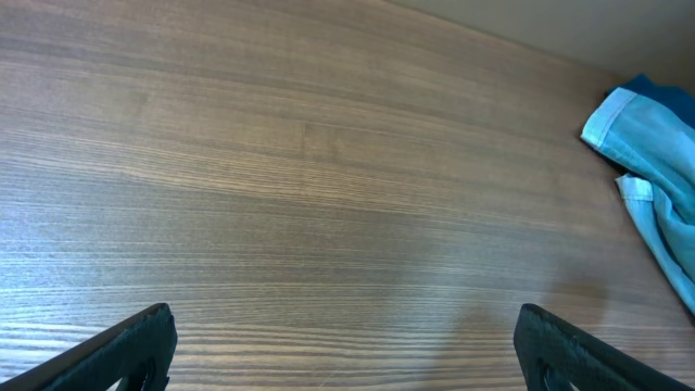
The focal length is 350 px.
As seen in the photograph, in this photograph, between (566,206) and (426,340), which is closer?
(426,340)

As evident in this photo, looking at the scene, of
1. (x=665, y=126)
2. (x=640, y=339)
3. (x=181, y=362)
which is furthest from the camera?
(x=665, y=126)

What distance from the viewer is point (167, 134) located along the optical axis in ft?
1.127

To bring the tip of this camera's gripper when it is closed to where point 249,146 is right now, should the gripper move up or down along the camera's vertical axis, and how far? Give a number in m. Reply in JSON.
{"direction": "up", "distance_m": 0.087}

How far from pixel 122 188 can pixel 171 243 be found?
0.067 metres

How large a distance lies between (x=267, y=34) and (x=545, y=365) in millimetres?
468

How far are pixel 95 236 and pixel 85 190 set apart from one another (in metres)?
0.043

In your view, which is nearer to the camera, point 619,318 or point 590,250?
point 619,318

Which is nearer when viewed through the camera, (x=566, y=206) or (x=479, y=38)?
(x=566, y=206)

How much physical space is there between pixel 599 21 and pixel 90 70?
77.9 cm

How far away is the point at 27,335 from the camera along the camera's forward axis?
0.242m

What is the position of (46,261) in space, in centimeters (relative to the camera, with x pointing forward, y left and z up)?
(26.5, 22.8, -4.9)

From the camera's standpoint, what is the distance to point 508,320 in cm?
37.7

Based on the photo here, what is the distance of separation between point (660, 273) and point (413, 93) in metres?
0.435

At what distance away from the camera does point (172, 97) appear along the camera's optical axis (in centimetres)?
36.4

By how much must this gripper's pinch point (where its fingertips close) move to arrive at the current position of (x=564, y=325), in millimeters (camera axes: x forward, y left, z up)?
(-18, -49, 5)

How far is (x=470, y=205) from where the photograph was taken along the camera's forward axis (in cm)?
43.3

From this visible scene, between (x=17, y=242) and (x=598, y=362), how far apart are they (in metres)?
0.356

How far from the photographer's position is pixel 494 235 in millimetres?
425

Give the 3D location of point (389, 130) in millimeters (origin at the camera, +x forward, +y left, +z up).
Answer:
(445, -53, 83)

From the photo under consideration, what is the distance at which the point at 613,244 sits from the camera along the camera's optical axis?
0.489 m

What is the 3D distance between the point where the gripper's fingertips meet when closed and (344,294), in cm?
24.2

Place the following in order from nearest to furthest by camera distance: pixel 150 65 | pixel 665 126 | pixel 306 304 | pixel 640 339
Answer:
pixel 306 304 < pixel 150 65 < pixel 640 339 < pixel 665 126

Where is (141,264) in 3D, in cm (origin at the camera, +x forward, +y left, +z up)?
(28.5, 16.7, -5.5)

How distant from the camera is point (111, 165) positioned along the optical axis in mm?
312

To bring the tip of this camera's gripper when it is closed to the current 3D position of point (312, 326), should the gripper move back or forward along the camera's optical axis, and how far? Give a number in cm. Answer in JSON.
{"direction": "forward", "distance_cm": 21.2}

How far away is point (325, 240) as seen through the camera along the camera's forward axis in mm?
348
